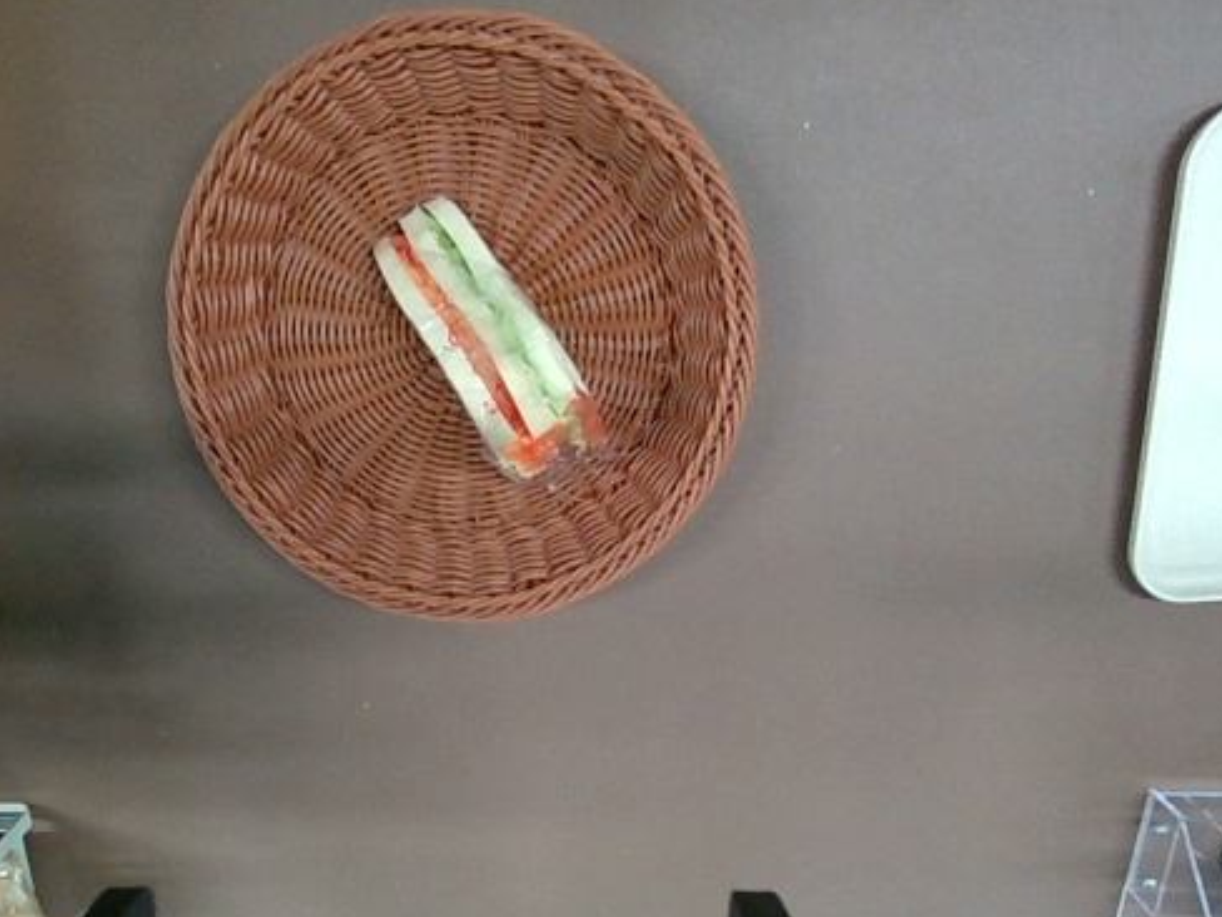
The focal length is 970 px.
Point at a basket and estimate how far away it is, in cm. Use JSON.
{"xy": [291, 459], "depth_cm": 53.6}
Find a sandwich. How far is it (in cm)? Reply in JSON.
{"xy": [484, 336], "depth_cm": 44.0}
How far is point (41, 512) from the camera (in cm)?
57.3
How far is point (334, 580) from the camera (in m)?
0.523
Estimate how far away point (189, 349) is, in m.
0.488
